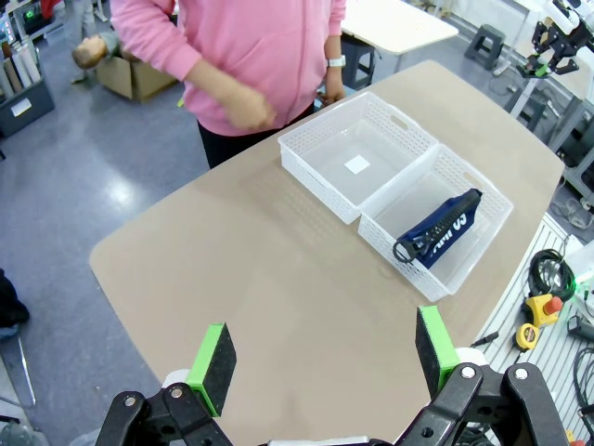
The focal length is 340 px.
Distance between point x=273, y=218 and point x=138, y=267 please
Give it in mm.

264

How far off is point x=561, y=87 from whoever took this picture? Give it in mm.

2828

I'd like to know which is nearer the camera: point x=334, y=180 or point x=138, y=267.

point x=138, y=267

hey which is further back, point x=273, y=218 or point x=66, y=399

point x=66, y=399

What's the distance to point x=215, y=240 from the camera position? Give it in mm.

594

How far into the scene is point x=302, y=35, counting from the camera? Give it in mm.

652

